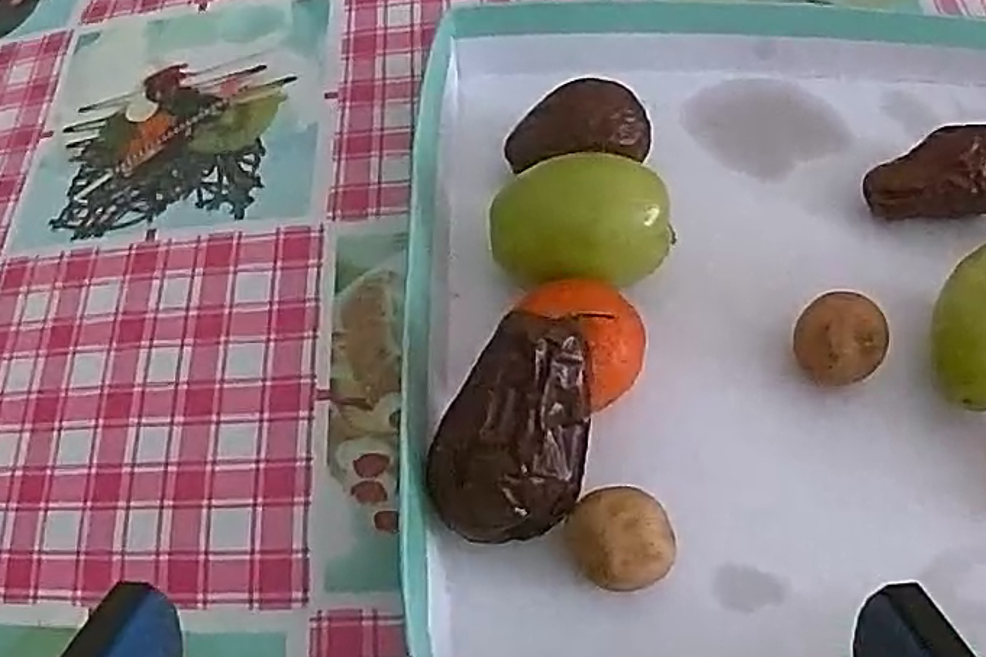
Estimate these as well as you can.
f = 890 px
Prompt: In image coordinates where y increases downward, which object has the bigger y value: the brown ball or the dark wrinkled date?
Response: the brown ball

Prompt: Sweeping upward from the bottom border of the picture, would the brown ball be reached before the dark wrinkled date?
Response: yes

